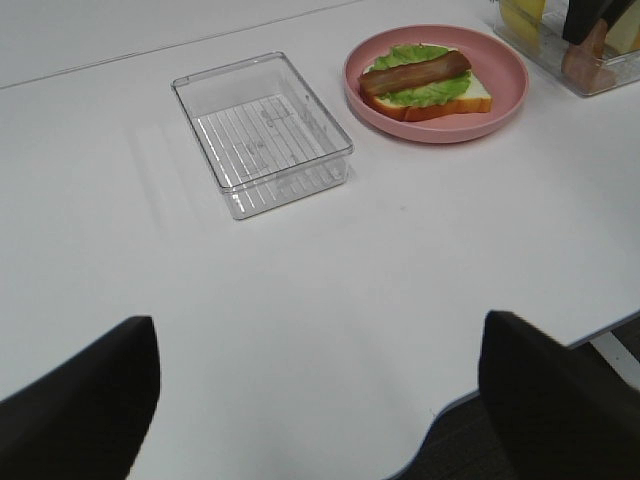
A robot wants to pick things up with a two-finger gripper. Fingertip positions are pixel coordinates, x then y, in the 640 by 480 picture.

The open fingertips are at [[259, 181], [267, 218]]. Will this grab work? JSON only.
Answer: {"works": true}

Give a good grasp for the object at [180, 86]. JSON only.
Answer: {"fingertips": [[283, 111], [329, 105]]}

